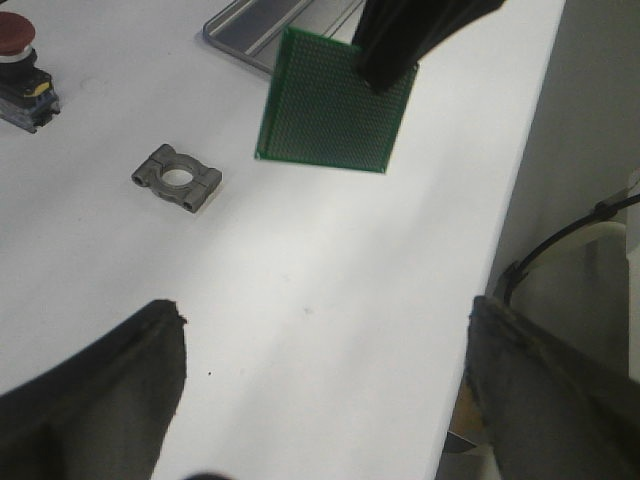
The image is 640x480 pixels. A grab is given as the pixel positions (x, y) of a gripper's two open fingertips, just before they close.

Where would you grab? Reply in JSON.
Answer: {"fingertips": [[151, 209], [203, 155]]}

